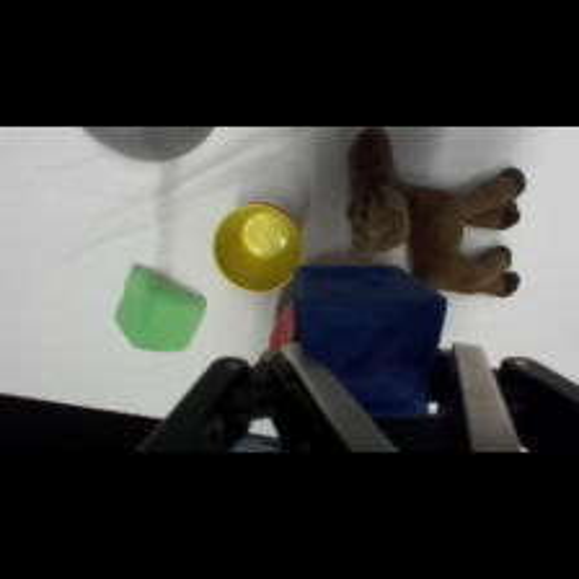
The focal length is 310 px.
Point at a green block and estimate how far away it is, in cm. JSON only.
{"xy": [156, 314], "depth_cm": 35.4}
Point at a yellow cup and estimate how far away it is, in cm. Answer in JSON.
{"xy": [257, 249], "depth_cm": 35.8}
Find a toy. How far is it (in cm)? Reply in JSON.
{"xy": [383, 213], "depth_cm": 30.2}
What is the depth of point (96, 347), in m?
0.420
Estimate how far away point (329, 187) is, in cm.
35.2
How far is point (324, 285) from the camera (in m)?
0.130
